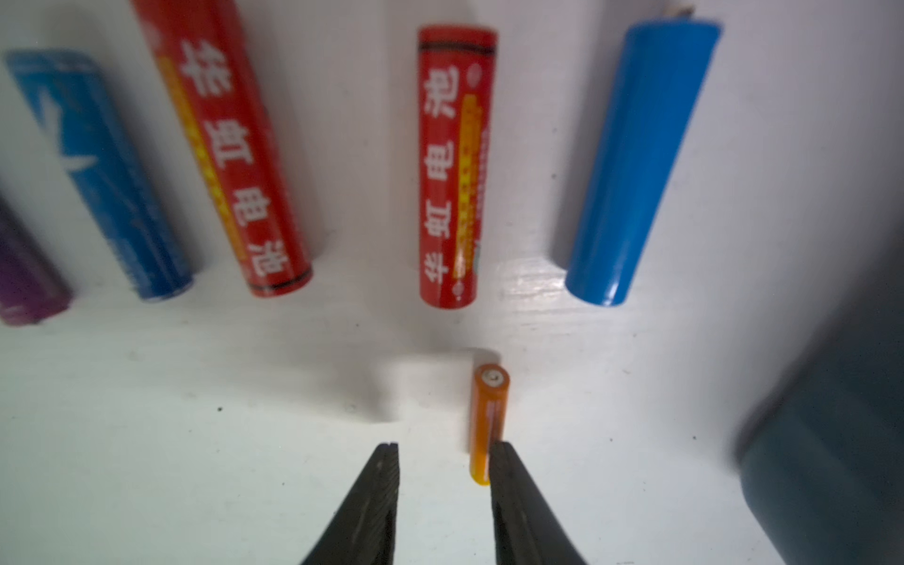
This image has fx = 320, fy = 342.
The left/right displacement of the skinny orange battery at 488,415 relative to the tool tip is 1.2 cm right.
